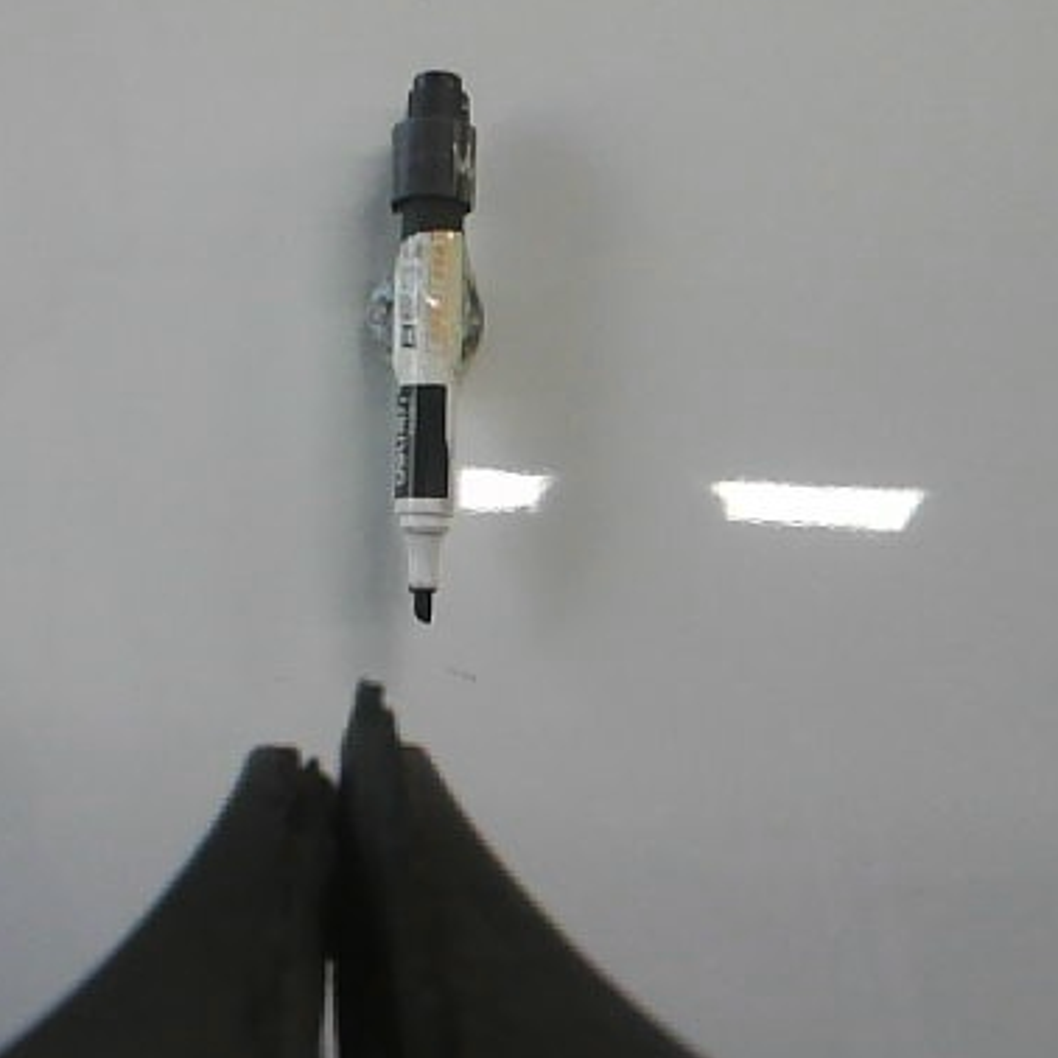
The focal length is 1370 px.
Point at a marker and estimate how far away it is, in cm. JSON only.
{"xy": [432, 144], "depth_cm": 34.4}
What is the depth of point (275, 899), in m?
0.093
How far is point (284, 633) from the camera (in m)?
0.362
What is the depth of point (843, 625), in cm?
35.9
